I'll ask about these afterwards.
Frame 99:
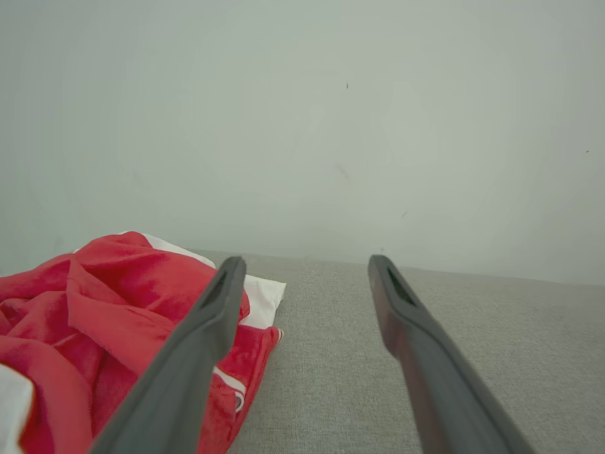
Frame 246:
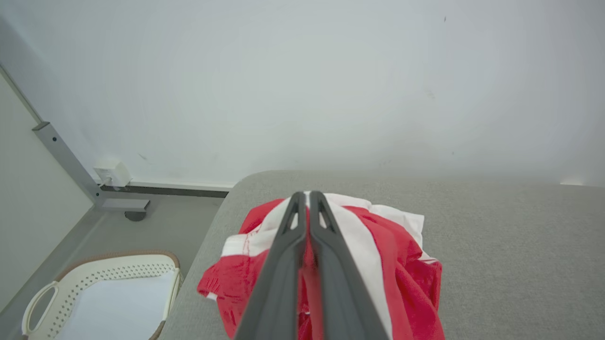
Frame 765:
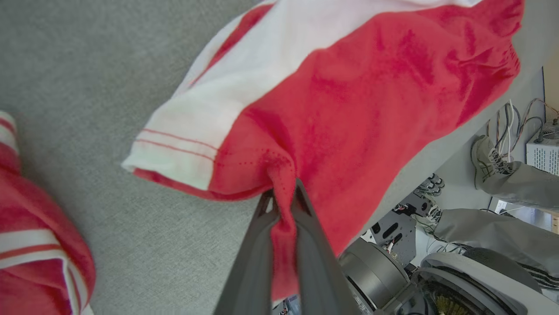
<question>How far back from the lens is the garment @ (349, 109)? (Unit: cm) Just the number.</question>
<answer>17.5</answer>
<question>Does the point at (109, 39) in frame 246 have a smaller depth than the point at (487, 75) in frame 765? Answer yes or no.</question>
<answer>no</answer>
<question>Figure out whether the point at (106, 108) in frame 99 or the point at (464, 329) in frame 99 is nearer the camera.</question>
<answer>point at (464, 329) in frame 99</answer>
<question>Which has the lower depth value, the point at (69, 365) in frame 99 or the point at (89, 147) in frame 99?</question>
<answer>point at (69, 365) in frame 99</answer>
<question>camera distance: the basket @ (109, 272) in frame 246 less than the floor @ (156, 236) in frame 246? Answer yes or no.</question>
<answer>yes</answer>
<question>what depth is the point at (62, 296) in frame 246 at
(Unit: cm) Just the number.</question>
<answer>49.8</answer>
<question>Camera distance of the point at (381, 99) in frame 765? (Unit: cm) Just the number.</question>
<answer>18.2</answer>
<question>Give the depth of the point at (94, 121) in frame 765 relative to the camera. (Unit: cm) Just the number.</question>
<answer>13.9</answer>
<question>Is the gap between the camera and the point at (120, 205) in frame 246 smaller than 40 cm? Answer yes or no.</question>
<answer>no</answer>
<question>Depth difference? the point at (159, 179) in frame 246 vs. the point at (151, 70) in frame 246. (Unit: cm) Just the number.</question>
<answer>26.1</answer>
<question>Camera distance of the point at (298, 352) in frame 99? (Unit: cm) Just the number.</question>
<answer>26.6</answer>
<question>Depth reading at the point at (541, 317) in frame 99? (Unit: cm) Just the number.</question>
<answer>34.9</answer>
